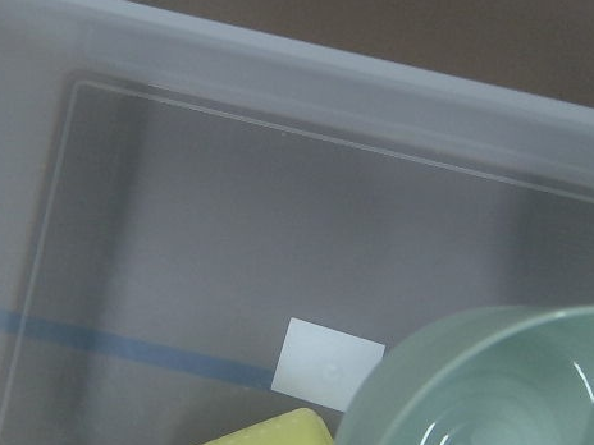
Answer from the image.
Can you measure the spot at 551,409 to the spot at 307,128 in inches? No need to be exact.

6 inches

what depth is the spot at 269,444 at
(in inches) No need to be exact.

9 inches

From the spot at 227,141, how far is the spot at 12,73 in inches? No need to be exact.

4 inches

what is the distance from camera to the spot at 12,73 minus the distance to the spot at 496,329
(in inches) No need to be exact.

3 inches

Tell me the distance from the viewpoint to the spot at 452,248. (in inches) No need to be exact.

11 inches

